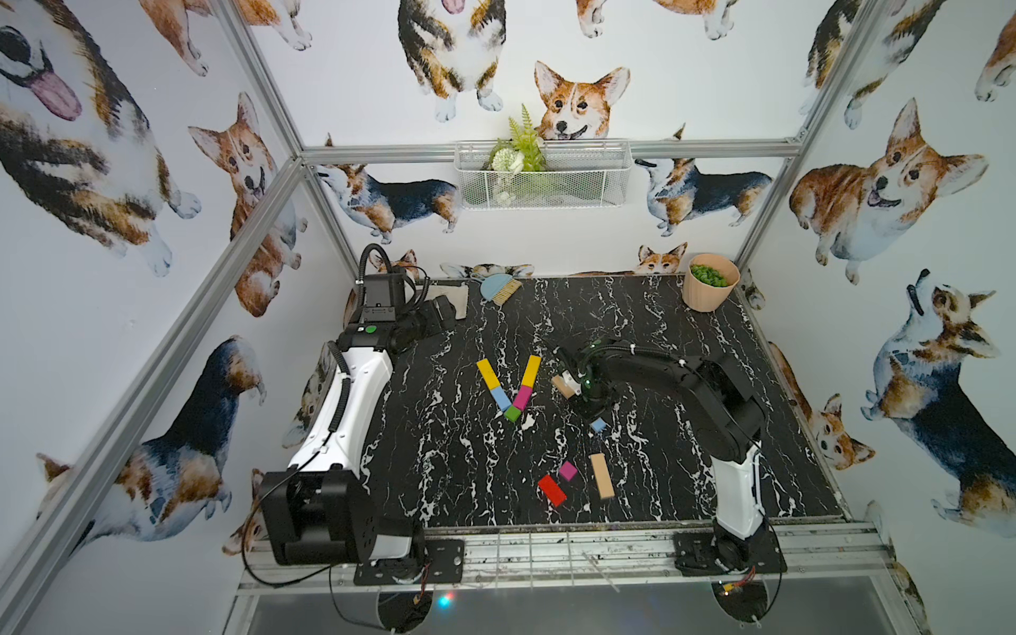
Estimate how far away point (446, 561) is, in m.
0.754
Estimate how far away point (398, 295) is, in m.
0.648
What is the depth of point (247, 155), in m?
0.786
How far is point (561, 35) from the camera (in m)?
0.786
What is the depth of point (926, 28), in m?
0.672
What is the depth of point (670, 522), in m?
0.811
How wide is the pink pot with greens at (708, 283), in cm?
13.1
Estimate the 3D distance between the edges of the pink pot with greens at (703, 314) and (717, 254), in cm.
17.3
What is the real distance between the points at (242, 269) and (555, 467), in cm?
72.8
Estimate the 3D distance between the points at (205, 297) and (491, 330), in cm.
63.8
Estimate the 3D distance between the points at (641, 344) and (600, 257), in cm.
31.1
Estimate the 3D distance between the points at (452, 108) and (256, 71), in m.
0.383
